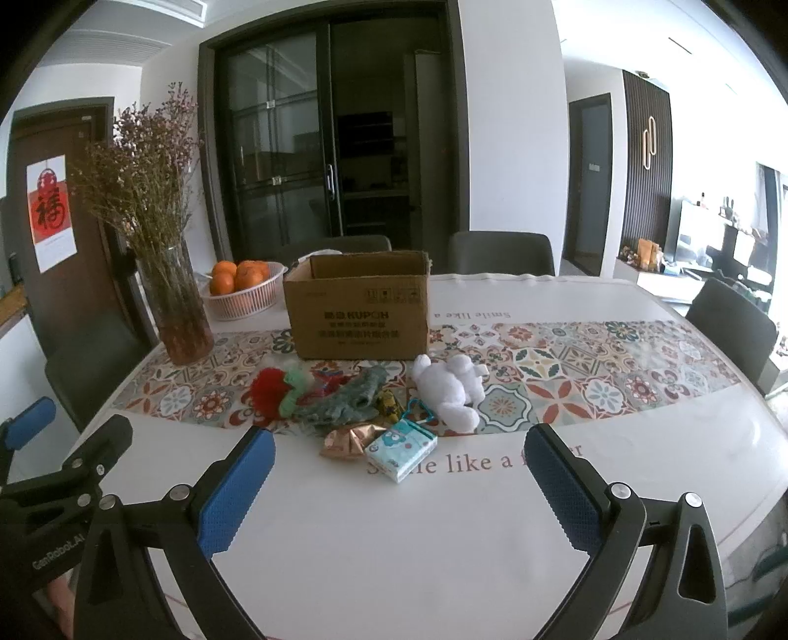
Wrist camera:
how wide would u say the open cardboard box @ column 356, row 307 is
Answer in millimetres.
229 mm.
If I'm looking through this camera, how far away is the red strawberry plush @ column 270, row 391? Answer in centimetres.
39.0 cm.
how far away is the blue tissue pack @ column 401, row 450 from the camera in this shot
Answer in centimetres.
32.4 cm.
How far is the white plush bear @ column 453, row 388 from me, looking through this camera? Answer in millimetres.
380 mm.
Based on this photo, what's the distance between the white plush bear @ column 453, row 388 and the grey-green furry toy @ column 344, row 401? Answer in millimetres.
137 mm.
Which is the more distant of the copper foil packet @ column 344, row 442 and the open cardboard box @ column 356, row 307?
The open cardboard box.
